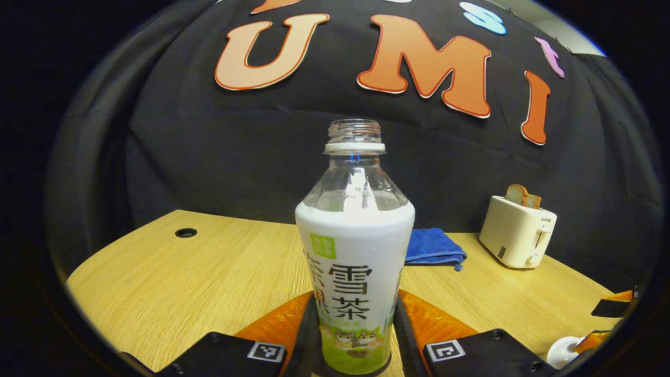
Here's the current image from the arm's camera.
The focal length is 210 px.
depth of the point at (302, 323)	89 millimetres
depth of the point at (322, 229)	79 millimetres
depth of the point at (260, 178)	468 millimetres
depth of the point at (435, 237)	433 millimetres
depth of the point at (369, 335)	92 millimetres
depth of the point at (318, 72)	405 millimetres
